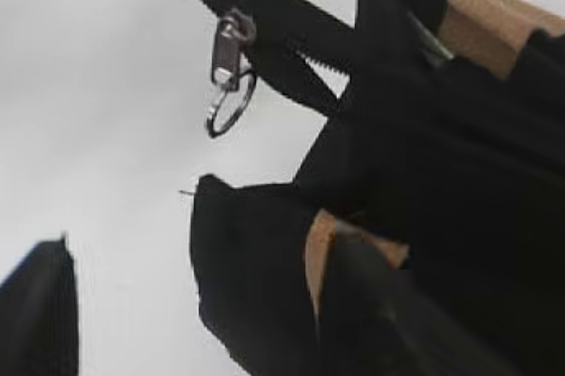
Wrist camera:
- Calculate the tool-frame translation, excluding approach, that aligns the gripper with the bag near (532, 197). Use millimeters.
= 87 right, then 27 down
